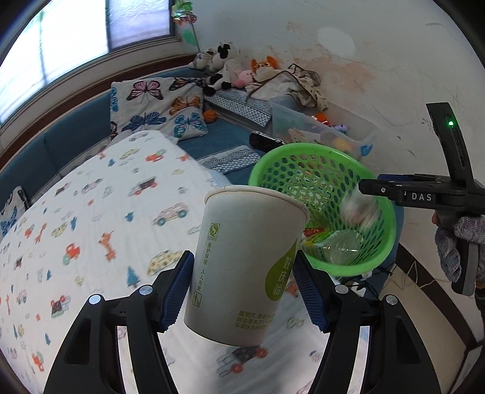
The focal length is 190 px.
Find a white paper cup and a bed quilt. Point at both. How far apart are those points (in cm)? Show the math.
White paper cup: pixel (242, 267), depth ≈ 8.5 cm
Bed quilt: pixel (90, 230), depth ≈ 22.3 cm
Gap across the image ≈ 24.0 cm
Depth gap = 22.3 − 8.5 = 13.8 cm
Total distance = √(gap across the image² + depth gap²) = √(24.0² + 13.8²) = 27.7 cm
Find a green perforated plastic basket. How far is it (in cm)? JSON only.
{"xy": [385, 218], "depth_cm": 26.1}
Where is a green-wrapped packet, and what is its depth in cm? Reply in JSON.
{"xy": [330, 247], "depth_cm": 23.5}
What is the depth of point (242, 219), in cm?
8.9
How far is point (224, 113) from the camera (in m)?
1.070
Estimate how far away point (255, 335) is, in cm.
8.3
